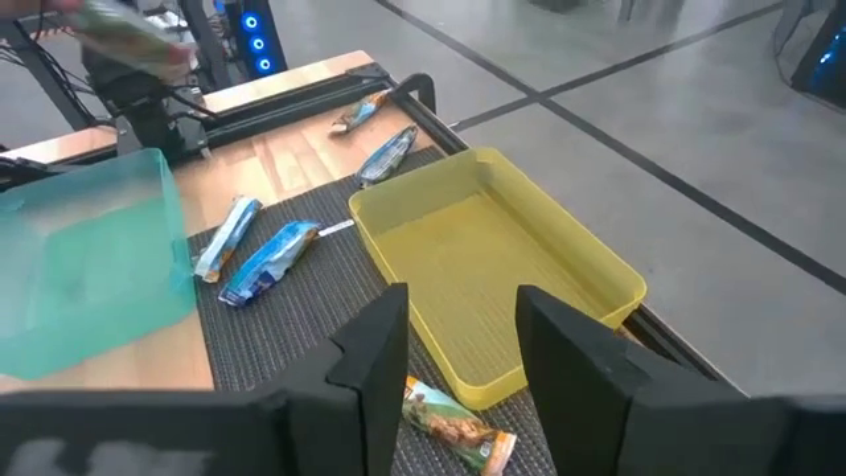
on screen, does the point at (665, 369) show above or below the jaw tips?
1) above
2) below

2)

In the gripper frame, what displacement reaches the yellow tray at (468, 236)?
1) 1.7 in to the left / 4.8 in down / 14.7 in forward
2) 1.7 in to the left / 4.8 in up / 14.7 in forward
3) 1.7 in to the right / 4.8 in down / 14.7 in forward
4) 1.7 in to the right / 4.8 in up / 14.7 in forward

3)

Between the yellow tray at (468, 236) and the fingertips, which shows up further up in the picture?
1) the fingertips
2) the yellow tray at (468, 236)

2)

